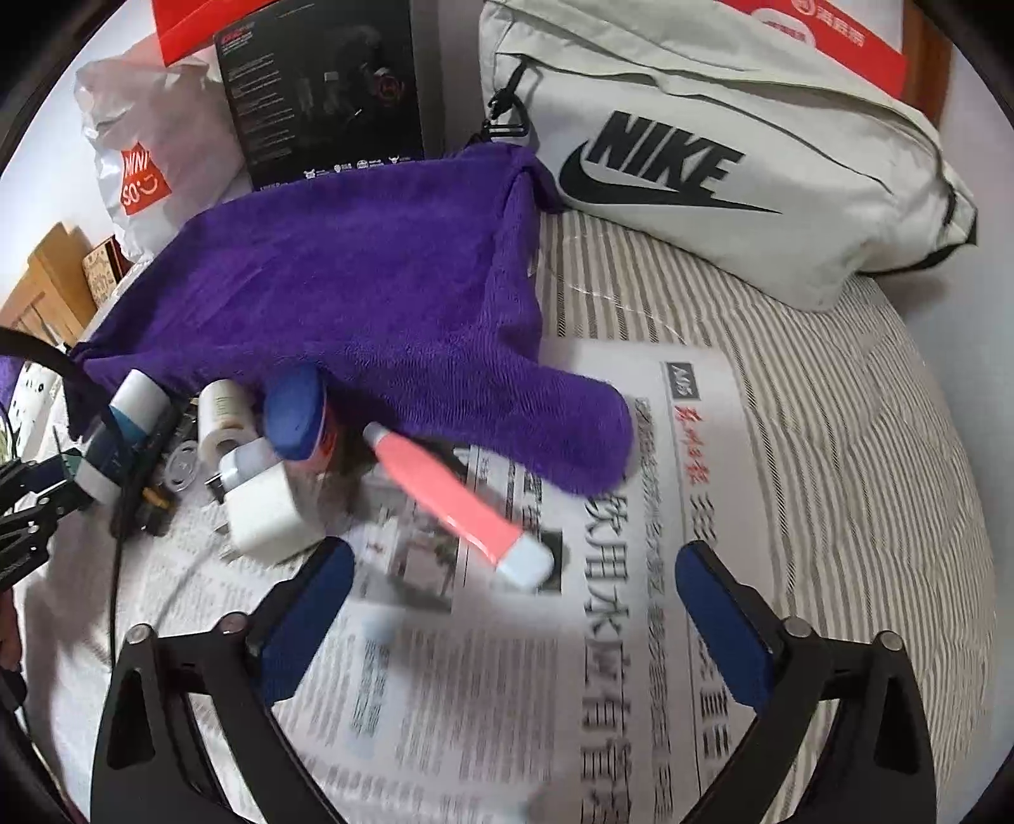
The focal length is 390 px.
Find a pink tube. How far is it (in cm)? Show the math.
Pixel: (454, 501)
Edges: (440, 522), (469, 488)
Size in the image = √((469 − 440)² + (522 − 488)²) = 45 px
True size ≈ 1.5 cm
Distance from the camera = focal length × true size ÷ size in the image = 390 × 1.5 ÷ 45 = 13.0 cm
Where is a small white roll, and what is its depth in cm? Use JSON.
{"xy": [222, 422], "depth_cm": 12.7}
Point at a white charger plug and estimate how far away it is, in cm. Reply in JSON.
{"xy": [267, 508], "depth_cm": 11.2}
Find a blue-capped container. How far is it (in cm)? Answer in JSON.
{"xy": [295, 422], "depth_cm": 12.1}
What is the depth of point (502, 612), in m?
0.118
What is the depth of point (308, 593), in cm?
7.7
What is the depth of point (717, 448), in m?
0.142
